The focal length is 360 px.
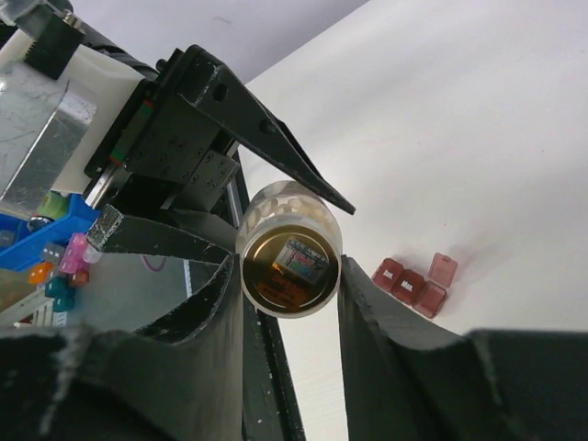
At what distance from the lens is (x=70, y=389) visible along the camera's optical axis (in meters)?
0.033

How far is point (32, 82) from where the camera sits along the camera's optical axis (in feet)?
0.311

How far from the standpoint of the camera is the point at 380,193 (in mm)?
523

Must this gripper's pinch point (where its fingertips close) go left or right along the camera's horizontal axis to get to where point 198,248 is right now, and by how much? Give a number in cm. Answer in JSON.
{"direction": "left", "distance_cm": 5.0}

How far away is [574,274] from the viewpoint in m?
0.378

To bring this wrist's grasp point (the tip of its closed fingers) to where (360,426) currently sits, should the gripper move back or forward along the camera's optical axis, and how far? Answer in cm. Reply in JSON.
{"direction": "back", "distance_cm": 5.9}

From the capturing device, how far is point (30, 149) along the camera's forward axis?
99 millimetres

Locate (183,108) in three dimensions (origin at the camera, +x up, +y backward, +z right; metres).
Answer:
(0.051, -0.159, -0.051)

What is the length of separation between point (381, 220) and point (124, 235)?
39.9 centimetres

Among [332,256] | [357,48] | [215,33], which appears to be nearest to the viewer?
[332,256]

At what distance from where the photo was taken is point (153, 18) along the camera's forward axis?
660 millimetres

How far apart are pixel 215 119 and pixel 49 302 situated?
870mm

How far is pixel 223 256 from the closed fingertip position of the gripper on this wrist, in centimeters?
6.2

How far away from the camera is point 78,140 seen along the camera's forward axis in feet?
0.338

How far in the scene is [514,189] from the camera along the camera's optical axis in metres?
0.437

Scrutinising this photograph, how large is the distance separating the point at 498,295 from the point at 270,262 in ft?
1.197

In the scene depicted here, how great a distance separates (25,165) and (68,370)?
0.093m

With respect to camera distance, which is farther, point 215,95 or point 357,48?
point 357,48

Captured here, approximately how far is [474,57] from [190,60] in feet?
1.724

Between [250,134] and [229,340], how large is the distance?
0.109 meters

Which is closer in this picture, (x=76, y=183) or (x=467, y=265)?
(x=76, y=183)

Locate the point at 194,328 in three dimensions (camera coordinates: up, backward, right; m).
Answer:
(-0.022, -0.076, -0.022)

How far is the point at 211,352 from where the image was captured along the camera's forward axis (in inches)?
2.75

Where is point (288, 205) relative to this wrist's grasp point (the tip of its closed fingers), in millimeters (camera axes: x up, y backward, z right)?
(24, -6, -3)

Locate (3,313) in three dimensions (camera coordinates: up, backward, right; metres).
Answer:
(-0.222, -0.866, -0.719)

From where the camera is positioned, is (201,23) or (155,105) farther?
(201,23)

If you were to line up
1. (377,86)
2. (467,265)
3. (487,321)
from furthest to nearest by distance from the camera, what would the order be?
(377,86) → (467,265) → (487,321)
